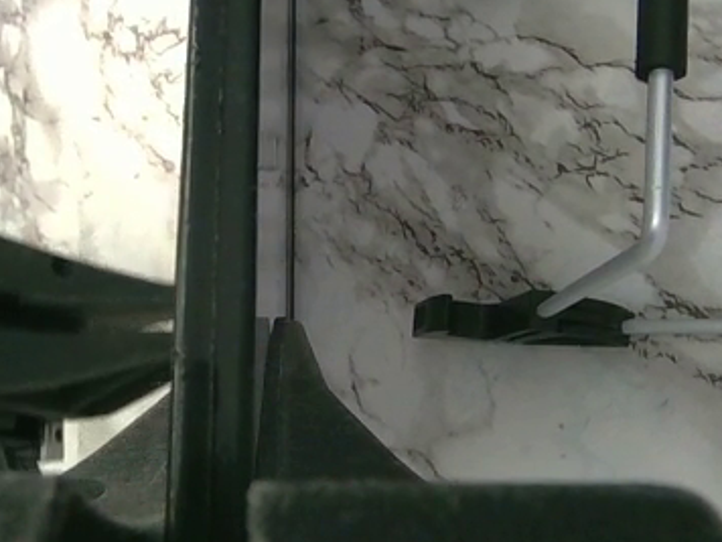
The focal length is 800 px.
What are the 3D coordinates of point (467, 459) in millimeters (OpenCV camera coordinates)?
(38, 69, 299)

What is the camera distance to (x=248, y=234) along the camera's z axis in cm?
8.9

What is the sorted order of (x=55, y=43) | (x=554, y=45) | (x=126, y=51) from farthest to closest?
(x=55, y=43)
(x=126, y=51)
(x=554, y=45)

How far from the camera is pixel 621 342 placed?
0.895 ft

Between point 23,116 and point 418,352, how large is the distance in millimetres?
375

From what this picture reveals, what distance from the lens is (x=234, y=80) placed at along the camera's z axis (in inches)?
3.53

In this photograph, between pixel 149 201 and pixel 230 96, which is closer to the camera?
pixel 230 96

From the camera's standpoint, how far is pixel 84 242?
468 mm

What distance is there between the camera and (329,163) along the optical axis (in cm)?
37.0

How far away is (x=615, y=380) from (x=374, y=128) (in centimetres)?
15.3

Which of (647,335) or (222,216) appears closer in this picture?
(222,216)

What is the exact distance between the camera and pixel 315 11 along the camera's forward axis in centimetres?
39.9

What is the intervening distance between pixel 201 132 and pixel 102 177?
410 millimetres

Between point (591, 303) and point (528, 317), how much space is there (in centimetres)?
2.2

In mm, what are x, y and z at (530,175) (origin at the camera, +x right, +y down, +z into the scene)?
(64, -37, 310)

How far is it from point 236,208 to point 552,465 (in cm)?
22.1

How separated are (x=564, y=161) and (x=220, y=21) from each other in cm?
23.2

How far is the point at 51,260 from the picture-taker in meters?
0.262

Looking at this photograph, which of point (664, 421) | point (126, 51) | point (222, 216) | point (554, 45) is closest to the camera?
point (222, 216)

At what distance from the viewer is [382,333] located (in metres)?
0.332

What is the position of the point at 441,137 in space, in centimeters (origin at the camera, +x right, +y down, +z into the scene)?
(3.3, -5.7, 33.7)

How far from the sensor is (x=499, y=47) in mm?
331
